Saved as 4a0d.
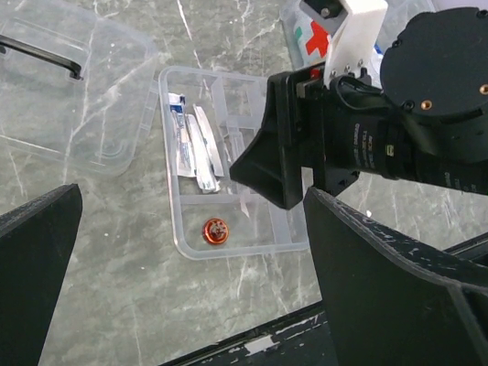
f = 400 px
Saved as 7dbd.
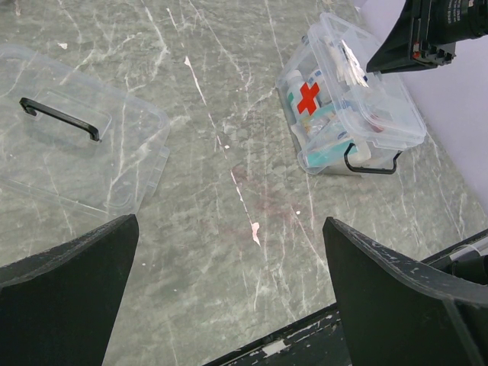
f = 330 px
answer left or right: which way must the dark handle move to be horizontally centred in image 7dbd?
Right.
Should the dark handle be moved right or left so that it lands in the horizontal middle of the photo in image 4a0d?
Right.
